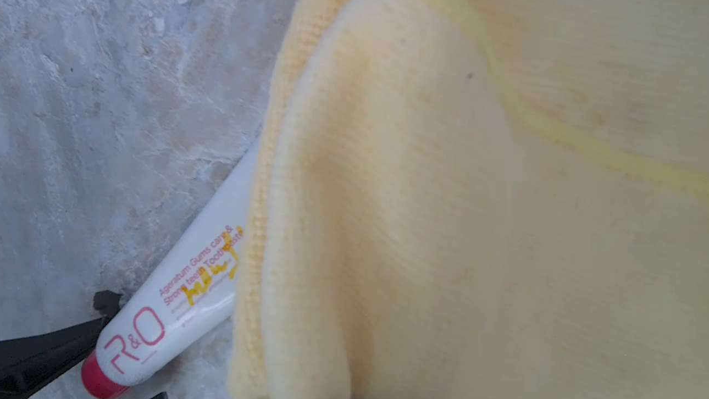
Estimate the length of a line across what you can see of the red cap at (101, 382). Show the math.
True size ~ 2.2 cm
Opposite edges: (83, 363), (116, 397)
Apparent size = sqrt((116 - 83)**2 + (397 - 363)**2) = 47 px
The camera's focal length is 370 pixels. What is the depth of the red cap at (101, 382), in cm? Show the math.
Depth = focal length * true size / apparent size = 370 * 2.2 / 47 = 17.3 cm
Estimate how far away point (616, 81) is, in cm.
10.0
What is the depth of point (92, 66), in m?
0.182
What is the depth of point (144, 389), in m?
0.213
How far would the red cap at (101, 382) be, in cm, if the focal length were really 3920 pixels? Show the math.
Depth = focal length * true size / apparent size = 3920 * 2.2 / 47 = 183.5 cm
